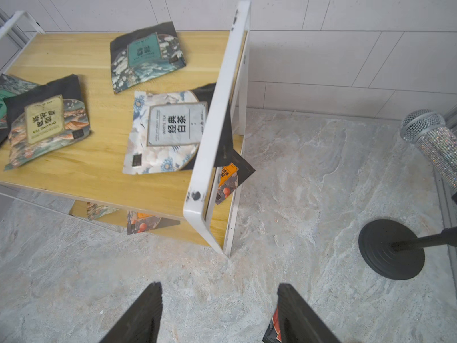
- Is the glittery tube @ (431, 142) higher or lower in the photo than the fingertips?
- Higher.
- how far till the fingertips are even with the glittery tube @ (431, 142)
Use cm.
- 21.4 cm.
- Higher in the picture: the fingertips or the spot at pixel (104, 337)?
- The fingertips.
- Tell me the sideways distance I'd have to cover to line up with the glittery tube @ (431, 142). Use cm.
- Right by 30.8 cm.
